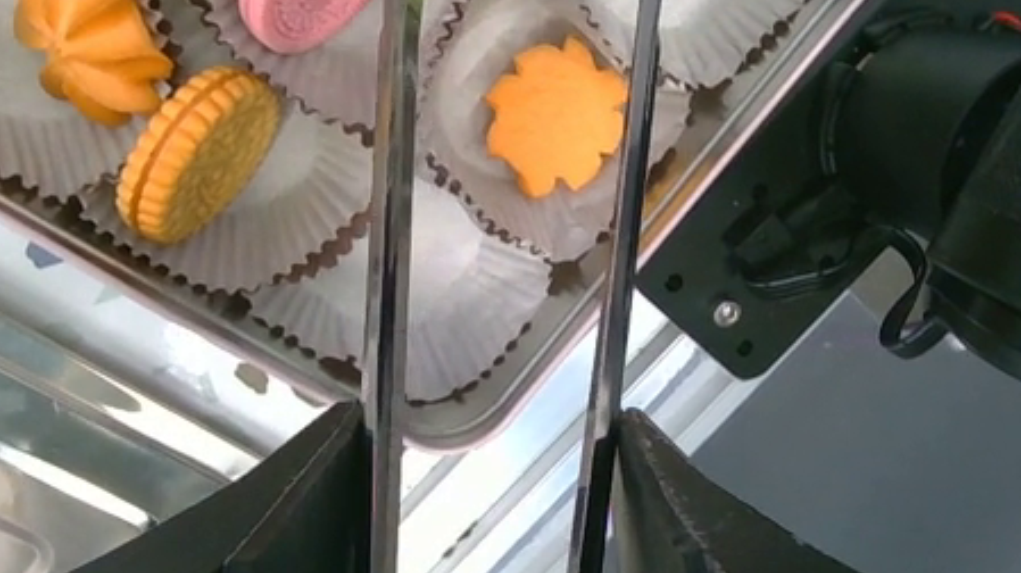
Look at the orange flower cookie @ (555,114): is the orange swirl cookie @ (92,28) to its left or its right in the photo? left
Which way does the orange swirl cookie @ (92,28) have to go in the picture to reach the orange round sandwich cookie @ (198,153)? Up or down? down
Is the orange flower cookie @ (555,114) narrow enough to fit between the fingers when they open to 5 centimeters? Yes.
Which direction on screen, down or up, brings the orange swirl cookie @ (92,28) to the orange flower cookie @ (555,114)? down
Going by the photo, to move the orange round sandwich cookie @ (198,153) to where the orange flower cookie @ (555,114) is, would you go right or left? right
